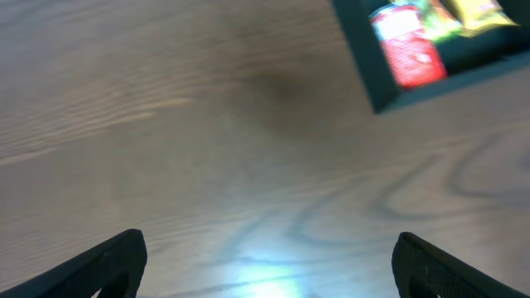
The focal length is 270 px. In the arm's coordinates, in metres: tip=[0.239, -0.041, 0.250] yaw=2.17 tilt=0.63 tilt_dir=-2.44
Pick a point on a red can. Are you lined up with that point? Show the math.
Red can: pixel (409, 49)
Going straight down, the gripper lands at: (280, 209)
Offset right in the picture ≈ 0.143 m
Offset up in the picture ≈ 0.178 m
Picture right, in the arm's axes = (cos(yaw), sin(yaw)) = (cos(2.17), sin(2.17)) = (-0.564, 0.826)
Picture up, in the arm's axes = (-sin(yaw), cos(yaw)) = (-0.826, -0.564)
Move = offset right × picture right + offset up × picture up = 0.143 × (-0.564, 0.826) + 0.178 × (-0.826, -0.564) = (-0.228, 0.018) m
Goal = tip + move = (0.239, -0.041) + (-0.228, 0.018) = (0.011, -0.023) m
Distance to move = √((-0.228)² + 0.018²) = 0.229 m
Lined up (within 0.02 m)? 0.229 ≥ 0.02, so no
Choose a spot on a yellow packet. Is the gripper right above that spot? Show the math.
Yellow packet: pixel (483, 16)
Going straight down, the gripper lands at: (280, 209)
Offset right in the picture ≈ 0.253 m
Offset up in the picture ≈ 0.240 m
Picture right, in the arm's axes = (cos(yaw), sin(yaw)) = (cos(2.17), sin(2.17)) = (-0.564, 0.826)
Picture up, in the arm's axes = (-sin(yaw), cos(yaw)) = (-0.826, -0.564)
Move = offset right × picture right + offset up × picture up = 0.253 × (-0.564, 0.826) + 0.240 × (-0.826, -0.564) = (-0.341, 0.074) m
Goal = tip + move = (0.239, -0.041) + (-0.341, 0.074) = (-0.102, 0.033) m
Distance to move = √((-0.341)² + 0.074²) = 0.349 m
Lined up (within 0.02 m)? 0.349 ≥ 0.02, so no
